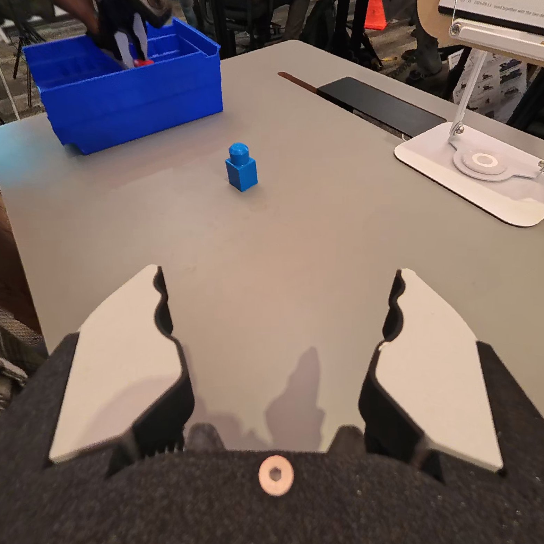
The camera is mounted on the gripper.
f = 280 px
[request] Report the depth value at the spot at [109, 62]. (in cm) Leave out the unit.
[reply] 57.6
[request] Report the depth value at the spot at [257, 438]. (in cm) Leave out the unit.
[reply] 22.9
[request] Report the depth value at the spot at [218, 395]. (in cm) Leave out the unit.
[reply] 25.1
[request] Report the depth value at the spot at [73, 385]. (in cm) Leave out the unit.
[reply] 6.8
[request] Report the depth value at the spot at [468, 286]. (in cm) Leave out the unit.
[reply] 30.6
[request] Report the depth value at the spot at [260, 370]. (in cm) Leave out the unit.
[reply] 26.2
